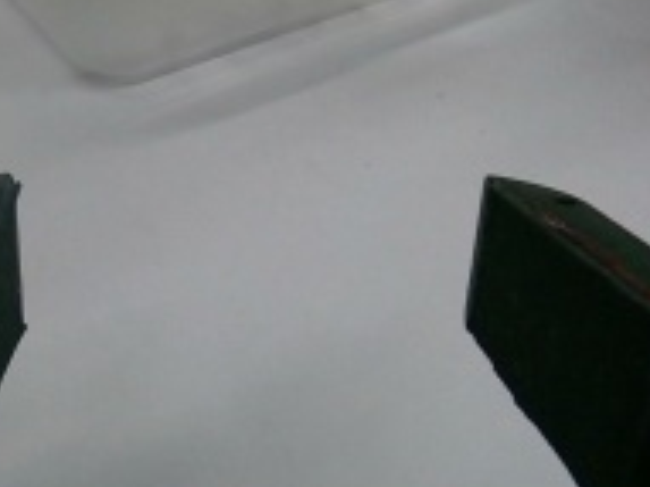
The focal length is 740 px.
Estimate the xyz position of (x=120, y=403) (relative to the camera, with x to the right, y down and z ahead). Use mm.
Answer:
(-50, 39, 178)

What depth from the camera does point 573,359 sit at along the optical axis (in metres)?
0.09

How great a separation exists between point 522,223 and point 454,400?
114 millimetres

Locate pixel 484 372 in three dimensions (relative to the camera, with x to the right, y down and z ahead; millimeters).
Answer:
(41, 34, 211)

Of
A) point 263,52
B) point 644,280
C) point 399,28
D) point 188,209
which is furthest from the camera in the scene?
point 399,28

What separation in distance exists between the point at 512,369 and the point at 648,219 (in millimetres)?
187

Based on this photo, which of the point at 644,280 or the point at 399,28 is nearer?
the point at 644,280

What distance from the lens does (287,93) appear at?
0.27 metres

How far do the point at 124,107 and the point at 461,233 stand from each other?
0.12 m

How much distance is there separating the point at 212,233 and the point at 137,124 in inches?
2.14

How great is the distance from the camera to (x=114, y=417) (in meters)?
0.18

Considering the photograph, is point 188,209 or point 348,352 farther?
point 188,209

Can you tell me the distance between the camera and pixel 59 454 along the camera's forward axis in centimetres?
16.7

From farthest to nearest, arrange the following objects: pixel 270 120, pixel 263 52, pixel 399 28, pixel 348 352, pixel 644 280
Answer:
pixel 399 28 > pixel 263 52 > pixel 270 120 > pixel 348 352 > pixel 644 280

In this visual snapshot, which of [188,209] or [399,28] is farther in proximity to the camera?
[399,28]

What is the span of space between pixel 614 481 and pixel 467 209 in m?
0.17

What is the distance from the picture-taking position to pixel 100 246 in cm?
20.8

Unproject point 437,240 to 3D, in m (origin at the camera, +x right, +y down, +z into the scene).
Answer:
(0.033, -0.002, 0.240)

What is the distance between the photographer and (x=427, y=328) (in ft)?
0.71

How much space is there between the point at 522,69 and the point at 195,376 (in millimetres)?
200

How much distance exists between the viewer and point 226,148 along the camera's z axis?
0.25 metres

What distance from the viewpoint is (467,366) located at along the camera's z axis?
211mm

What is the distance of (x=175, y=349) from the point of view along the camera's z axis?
0.19 m
